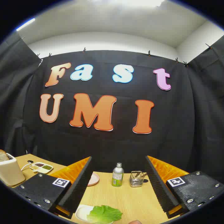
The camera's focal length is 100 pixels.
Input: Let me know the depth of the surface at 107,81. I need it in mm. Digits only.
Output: 833
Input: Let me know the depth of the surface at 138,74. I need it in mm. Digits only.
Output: 832
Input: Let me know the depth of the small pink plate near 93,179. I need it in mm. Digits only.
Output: 488
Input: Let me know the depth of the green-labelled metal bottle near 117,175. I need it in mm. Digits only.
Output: 417
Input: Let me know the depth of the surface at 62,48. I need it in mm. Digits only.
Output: 1081
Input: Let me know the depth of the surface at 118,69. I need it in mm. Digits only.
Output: 852
